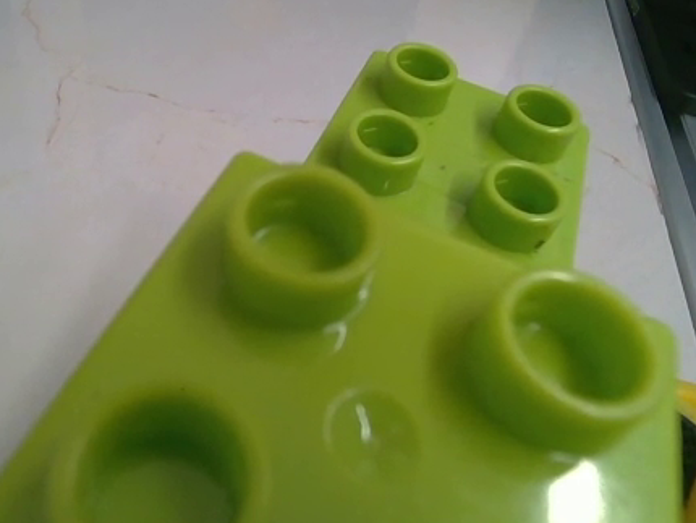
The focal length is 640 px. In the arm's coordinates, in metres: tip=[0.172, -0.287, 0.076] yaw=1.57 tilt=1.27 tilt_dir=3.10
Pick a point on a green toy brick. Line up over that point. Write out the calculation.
Green toy brick: pixel (327, 378)
Going straight down, the gripper lands at: (280, 404)
Error right in the picture ~ 0.000 m
Error up in the picture ~ -0.016 m, ignoring height (the point only appears above the landing spot because of the viewpoint)
Picture right, in the arm's axes = (cos(yaw), sin(yaw)) = (cos(1.57), sin(1.57)) = (0.001, 1.000)
Picture up, in the arm's axes = (-sin(yaw), cos(yaw)) = (-1.000, 0.001)
Move = error right * picture right + error up * picture up = 0.000 * (0.001, 1.000) + (-0.016) * (-1.000, 0.001) = (0.016, 0.000) m
New position = tip + move = (0.172, -0.287) + (0.016, 0.000) = (0.188, -0.287) m
Distance to move = sqrt(0.016**2 + 0.000**2) = 0.016 m
Lined up to begin with (within 0.02 m)? 0.016 < 0.02, so yes
